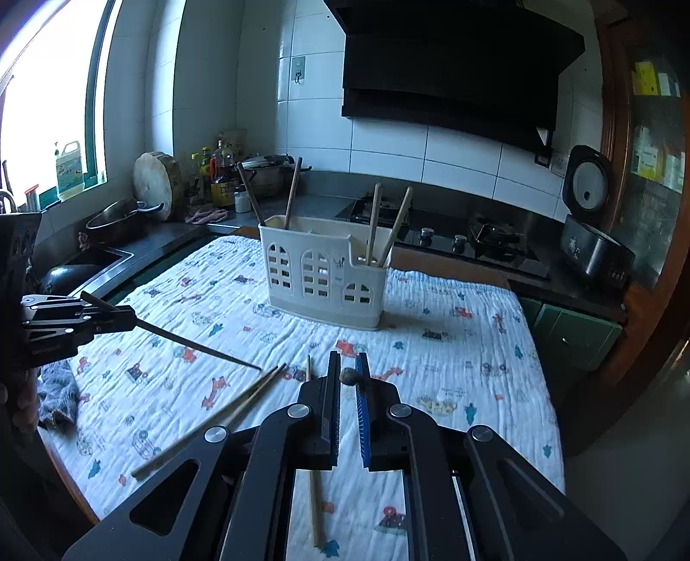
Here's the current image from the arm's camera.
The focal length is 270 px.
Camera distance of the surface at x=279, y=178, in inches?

about 43.4 inches

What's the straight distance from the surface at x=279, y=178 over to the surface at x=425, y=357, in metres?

about 1.045 metres

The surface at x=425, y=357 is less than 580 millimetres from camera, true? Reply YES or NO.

YES

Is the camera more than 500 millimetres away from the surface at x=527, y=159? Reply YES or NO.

YES

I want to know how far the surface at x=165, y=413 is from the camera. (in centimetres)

about 24.6 centimetres

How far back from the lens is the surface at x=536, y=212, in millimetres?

about 929 millimetres

